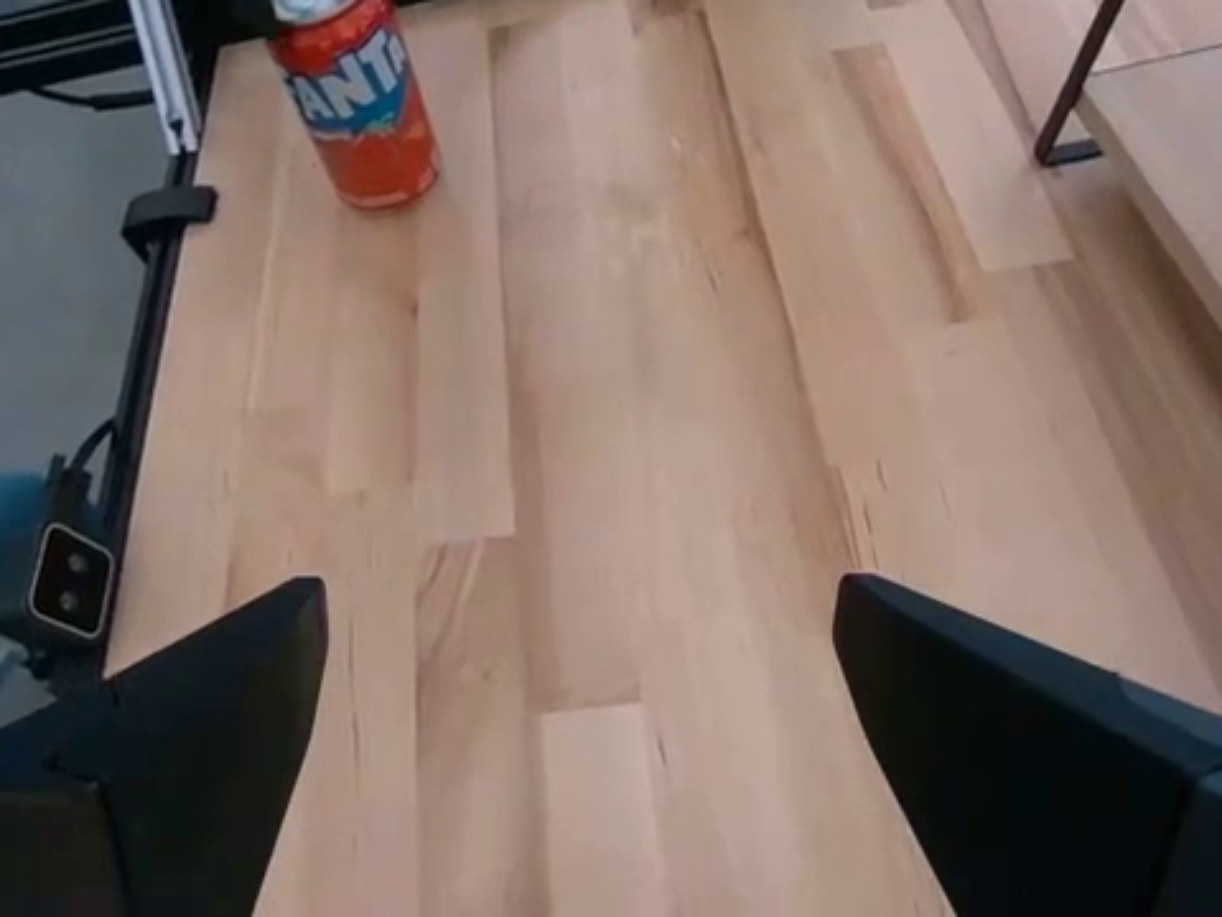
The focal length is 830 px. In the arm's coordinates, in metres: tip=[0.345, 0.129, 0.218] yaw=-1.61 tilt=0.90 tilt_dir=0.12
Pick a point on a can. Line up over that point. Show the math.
Can: pixel (342, 47)
Where the gripper would land: (668, 820)
Gap right in the picture ≈ -0.117 m
Gap up in the picture ≈ 0.326 m
Picture right, in the arm's axes = (cos(yaw), sin(yaw)) = (cos(-1.61), sin(-1.61)) = (-0.039, -0.999)
Picture up, in the arm's axes = (-sin(yaw), cos(yaw)) = (0.999, -0.039)
Move = gap right × picture right + gap up × picture up = -0.117 × (-0.039, -0.999) + 0.326 × (0.999, -0.039) = (0.330, 0.104) m
New position = tip + move = (0.345, 0.129) + (0.330, 0.104) = (0.675, 0.233) m
Length of the move = √(0.330² + 0.104²) = 0.346 m
Lined up before the move (within 0.02 m)? 0.346 ≥ 0.02, so no
